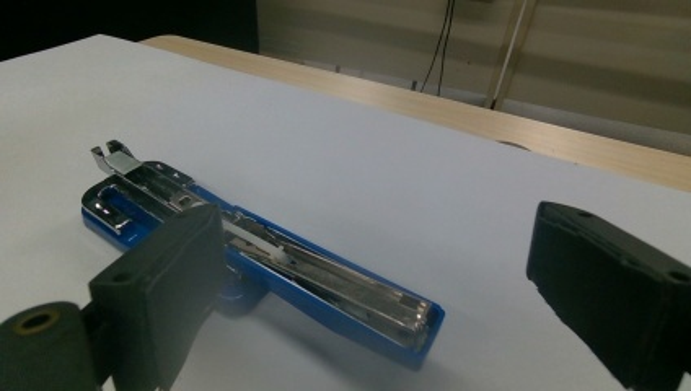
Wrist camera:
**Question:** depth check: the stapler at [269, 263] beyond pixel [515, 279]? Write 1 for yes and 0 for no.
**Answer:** 0

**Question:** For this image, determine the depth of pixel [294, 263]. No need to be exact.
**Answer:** The distance from the camera to pixel [294, 263] is 152 mm.

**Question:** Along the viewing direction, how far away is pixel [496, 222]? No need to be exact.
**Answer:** The camera sees pixel [496, 222] at a depth of 220 mm.

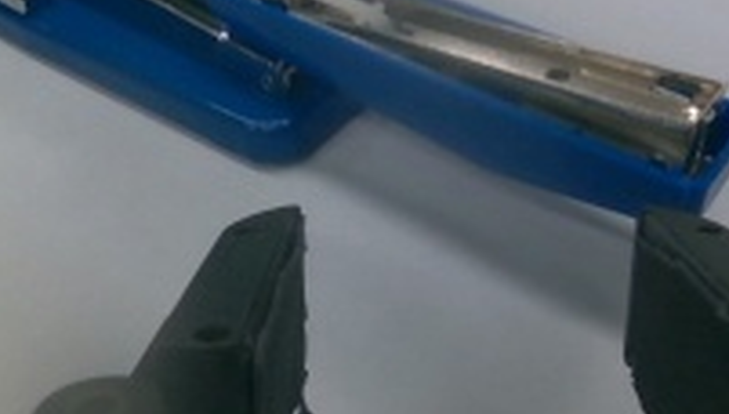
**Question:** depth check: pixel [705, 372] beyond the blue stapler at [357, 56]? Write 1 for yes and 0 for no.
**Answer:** 0

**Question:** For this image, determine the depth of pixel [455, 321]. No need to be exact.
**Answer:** The distance from the camera to pixel [455, 321] is 147 mm.

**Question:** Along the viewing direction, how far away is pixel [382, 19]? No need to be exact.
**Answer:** The camera sees pixel [382, 19] at a depth of 157 mm.

